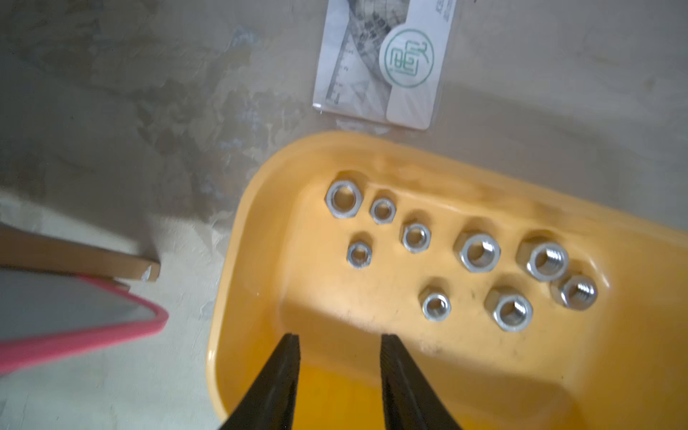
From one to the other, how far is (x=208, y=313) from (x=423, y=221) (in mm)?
184

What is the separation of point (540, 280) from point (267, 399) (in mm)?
177

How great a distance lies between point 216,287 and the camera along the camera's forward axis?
195 mm

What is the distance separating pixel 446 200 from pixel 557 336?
12.1 centimetres

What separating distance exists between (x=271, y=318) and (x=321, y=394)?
6.0cm

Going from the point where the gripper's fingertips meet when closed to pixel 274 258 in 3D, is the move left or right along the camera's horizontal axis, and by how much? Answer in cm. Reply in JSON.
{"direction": "left", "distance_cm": 4.5}

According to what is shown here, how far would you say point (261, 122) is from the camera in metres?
0.174

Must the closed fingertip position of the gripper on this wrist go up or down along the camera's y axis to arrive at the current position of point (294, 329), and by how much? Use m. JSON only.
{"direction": "down", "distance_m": 0.033}

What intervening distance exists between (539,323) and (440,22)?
7.92 inches

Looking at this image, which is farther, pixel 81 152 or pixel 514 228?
pixel 81 152

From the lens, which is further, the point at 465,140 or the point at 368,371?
the point at 368,371

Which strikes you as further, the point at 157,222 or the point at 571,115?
the point at 157,222

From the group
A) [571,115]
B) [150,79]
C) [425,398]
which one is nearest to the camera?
[425,398]

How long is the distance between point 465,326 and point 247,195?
0.563 ft

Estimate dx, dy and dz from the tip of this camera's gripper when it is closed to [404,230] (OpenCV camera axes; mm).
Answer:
(43, -40, 70)

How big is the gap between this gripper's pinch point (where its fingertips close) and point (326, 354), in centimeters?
10.5

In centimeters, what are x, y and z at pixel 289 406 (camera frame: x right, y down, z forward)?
(-1.7, 6.3, 8.4)

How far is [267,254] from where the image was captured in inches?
6.04

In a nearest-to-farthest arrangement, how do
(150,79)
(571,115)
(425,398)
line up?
(425,398), (571,115), (150,79)

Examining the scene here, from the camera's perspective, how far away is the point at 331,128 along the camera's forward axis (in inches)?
6.71

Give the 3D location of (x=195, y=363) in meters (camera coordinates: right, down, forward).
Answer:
(-0.123, 0.119, 0.205)

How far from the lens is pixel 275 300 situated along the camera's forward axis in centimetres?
18.0

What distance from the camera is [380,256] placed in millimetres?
177

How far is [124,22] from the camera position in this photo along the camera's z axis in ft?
0.575

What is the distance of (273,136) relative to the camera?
0.573ft

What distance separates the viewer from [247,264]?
12.9cm

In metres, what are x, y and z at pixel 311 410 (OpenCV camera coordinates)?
(-0.018, 0.119, 0.157)
